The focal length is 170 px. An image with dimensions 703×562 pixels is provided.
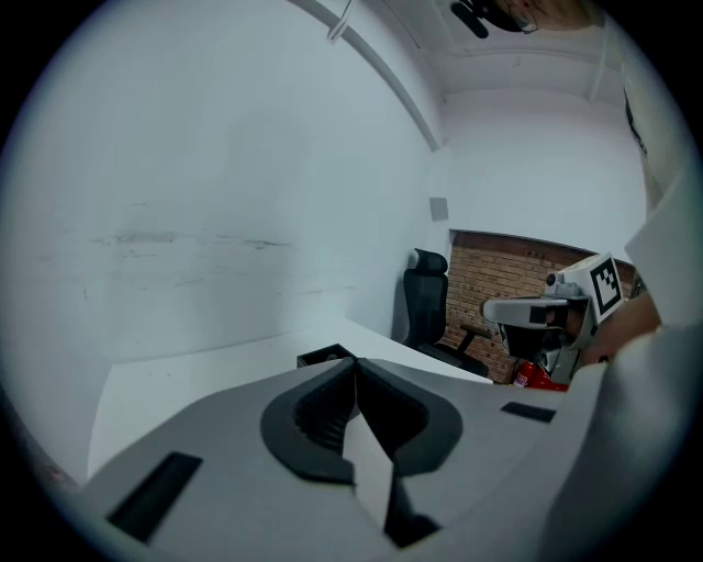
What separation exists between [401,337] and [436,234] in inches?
38.69

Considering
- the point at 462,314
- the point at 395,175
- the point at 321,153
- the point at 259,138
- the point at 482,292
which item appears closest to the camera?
the point at 259,138

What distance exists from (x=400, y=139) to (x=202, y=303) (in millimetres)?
1202

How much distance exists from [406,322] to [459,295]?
626mm

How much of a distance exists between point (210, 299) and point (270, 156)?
403 mm

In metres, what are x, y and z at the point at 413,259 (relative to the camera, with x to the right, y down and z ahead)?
(0.458, -0.155, 1.188)

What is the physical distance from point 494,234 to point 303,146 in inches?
60.86

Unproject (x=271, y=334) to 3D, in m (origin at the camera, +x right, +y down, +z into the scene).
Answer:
(-0.250, 0.169, 0.472)

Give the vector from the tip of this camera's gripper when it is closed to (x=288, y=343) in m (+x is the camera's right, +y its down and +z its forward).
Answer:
(-0.201, 0.137, 0.353)

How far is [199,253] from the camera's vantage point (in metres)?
0.295

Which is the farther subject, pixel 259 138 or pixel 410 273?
pixel 410 273

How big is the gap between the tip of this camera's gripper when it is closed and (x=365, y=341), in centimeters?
46.3

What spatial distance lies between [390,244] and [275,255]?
639 millimetres

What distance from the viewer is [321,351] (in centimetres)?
27.1

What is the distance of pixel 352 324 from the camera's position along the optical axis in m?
0.663

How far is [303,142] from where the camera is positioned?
0.410m

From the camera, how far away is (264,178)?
364mm

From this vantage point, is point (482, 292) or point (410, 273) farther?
point (482, 292)

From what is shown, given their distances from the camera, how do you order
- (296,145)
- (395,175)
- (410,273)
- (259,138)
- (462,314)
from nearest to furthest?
(259,138)
(296,145)
(395,175)
(410,273)
(462,314)

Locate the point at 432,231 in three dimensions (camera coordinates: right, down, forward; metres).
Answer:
(0.748, -0.462, 1.425)

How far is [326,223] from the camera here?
550 millimetres

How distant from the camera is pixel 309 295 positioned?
1.826 feet

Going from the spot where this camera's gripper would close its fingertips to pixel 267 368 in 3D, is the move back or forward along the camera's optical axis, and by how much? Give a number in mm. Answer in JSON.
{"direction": "forward", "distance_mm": 233}

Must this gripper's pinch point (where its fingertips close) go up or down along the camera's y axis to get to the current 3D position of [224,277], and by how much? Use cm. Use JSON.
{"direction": "up", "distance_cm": 6.1}

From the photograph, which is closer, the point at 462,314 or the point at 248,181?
the point at 248,181

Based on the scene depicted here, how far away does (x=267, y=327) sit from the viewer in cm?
45.8

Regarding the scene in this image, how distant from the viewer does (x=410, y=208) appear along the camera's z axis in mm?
1008
